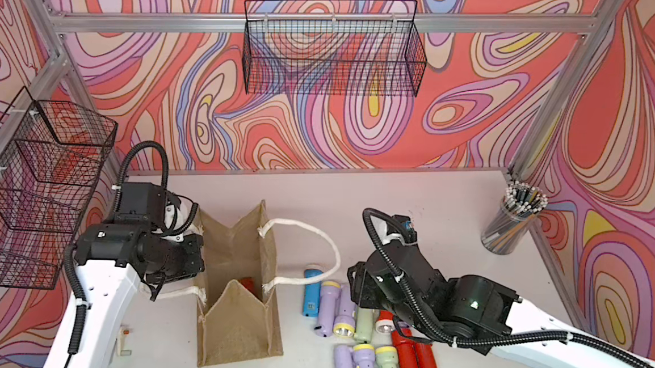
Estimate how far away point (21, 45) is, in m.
0.838
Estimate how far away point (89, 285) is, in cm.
47.4
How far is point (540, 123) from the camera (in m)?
1.126
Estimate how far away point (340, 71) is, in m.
1.030
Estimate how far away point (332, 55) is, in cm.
99.3
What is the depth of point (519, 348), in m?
0.448
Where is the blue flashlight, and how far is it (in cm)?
(311, 303), 93.3 cm
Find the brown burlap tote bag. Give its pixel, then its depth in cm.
(238, 314), 78.1 cm
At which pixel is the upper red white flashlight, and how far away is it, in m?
(382, 334), 0.904 m
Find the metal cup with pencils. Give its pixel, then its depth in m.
(521, 203), 0.919 m
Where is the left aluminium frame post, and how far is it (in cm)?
(66, 51), 94.6 cm
